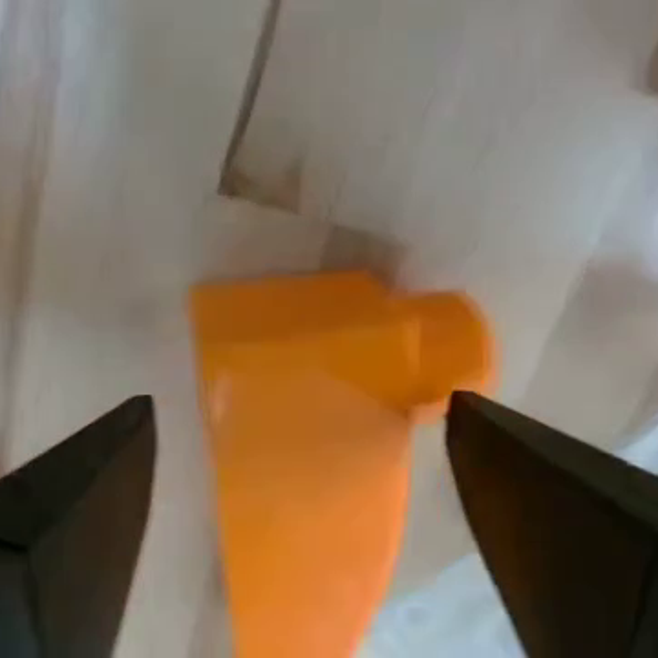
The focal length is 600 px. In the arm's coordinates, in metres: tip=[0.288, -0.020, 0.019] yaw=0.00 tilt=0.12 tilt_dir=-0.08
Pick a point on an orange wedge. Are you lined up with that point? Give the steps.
Orange wedge: pixel (322, 439)
Where the gripper would land: (314, 428)
Offset right in the picture ≈ 0.000 m
Offset up in the picture ≈ 0.001 m
Picture right, in the arm's axes = (cos(yaw), sin(yaw)) = (cos(0.00), sin(0.00)) = (1.000, 0.000)
Picture up, in the arm's axes = (-sin(yaw), cos(yaw)) = (0.000, 1.000)
Move = offset right · picture right + offset up · picture up = 0.000 · (1.000, 0.000) + 0.001 · (0.000, 1.000) = (0.000, 0.001) m
New position = tip + move = (0.288, -0.020) + (0.000, 0.001) = (0.288, -0.019) m
Distance to move = √(0.000² + 0.001²) = 0.001 m
Lined up (within 0.02 m)? 0.001 < 0.02, so yes
